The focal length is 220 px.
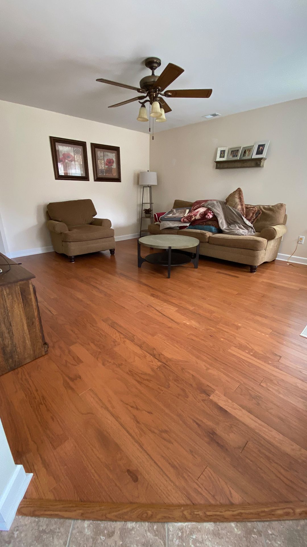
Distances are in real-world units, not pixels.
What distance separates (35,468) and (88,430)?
23 cm

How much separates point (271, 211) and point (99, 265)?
8.96 feet

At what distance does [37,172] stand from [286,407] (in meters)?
4.33

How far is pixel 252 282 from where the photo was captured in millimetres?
2805

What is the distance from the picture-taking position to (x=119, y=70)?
2404 millimetres

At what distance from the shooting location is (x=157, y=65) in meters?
2.23

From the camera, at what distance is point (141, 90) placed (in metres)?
2.28

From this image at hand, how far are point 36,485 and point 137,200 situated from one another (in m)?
5.18

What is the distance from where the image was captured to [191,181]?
462 cm

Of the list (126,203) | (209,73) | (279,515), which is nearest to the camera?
(279,515)

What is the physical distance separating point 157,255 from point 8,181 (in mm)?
2565

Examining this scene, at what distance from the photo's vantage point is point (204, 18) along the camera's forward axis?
1690mm

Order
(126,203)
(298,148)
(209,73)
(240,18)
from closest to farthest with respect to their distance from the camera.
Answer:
(240,18) < (209,73) < (298,148) < (126,203)

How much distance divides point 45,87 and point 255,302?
11.6 feet

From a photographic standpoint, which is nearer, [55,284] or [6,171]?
[55,284]

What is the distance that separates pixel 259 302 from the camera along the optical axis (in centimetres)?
228

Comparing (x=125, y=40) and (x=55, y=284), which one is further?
(x=55, y=284)

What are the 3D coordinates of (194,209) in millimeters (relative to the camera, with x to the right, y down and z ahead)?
(721, -1133, 3955)

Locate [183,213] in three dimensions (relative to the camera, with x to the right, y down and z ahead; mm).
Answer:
(548, -1084, 4055)

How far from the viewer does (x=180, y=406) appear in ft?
3.85

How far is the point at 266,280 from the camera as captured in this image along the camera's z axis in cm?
285

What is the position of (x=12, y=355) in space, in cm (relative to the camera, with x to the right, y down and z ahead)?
(-88, 51, 139)

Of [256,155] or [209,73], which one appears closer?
[209,73]
